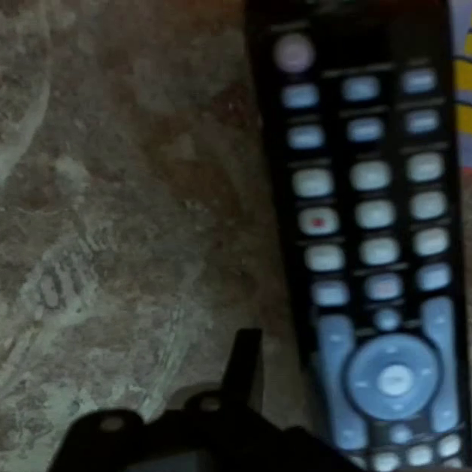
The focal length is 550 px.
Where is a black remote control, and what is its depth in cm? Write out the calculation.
Pixel: (372, 196)
Endpoints: (279, 238), (461, 230)
Size in pixels = √((461 - 279)² + (238 - 230)²) = 182 px
Physical size ≈ 4.5 cm
Distance = focal length · physical size / size in pixels = 550 · 4.5 / 182 = 13.6 cm
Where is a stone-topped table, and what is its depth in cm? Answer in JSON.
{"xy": [75, 286], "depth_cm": 16.8}
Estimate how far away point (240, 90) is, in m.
0.150
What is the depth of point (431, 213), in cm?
13.4
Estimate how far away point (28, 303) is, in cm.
17.0
